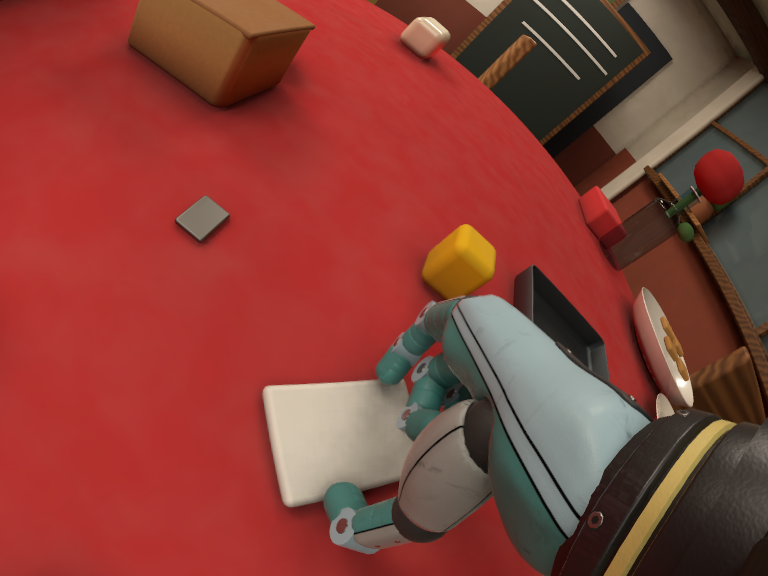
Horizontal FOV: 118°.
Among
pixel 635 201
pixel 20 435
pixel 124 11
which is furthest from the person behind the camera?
pixel 635 201

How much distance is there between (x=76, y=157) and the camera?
0.159 m

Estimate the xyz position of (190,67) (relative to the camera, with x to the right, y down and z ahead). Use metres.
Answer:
(-0.150, -0.170, 0.225)

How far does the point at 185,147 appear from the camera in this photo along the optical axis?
214mm

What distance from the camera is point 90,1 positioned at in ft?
0.703

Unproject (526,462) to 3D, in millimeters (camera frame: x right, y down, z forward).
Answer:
(31, 38, 70)

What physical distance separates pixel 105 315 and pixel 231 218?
0.098 m

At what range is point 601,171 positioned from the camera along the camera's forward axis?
381.1 centimetres

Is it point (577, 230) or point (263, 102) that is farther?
point (577, 230)

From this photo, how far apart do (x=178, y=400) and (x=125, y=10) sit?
15.34 inches

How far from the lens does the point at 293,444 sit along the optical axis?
0.159m

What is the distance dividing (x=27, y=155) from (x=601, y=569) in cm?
29.3

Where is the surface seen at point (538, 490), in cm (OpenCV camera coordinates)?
(3.2, 4.2, 6.4)

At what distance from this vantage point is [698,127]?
241.3 centimetres

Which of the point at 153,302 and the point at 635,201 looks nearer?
the point at 153,302

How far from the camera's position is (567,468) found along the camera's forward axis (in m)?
0.063

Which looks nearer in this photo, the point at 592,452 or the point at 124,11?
the point at 592,452

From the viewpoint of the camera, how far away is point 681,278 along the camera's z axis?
6.652ft

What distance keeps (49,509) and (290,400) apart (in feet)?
0.412

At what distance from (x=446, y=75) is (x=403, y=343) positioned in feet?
2.453

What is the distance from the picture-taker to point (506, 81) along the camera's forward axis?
10.075 feet

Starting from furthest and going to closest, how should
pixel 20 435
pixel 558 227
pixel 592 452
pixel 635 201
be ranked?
pixel 635 201
pixel 558 227
pixel 20 435
pixel 592 452

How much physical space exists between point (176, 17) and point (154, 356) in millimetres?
247
